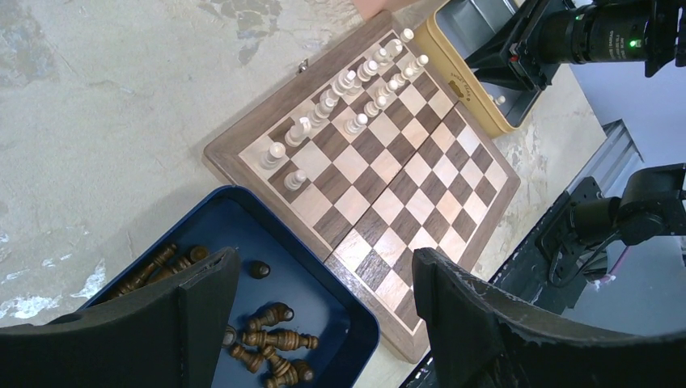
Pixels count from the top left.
How much farther away does the point at [629, 82] sit than the point at [169, 315]? Report lengths in mm.
=> 552
How much farther away does the point at [597, 38] sit than the point at [633, 363]? Report lengths in mm.
=> 301
How far back from the lens is the point at [246, 140]? Report lengths in mm.
=> 307
How far back from the lens is the point at [307, 346]? Report lengths in mm.
=> 309
I'd like the distance from the camera to the point at [391, 342]. Report lengths in mm.
=> 336
Not the pixel distance, the real one: how far is the point at [629, 82] from the point at [169, 315]? Report lengths in mm.
=> 829
Straight-line distance, the point at [597, 38] to the point at [391, 342]? Report lengths in mm.
=> 364
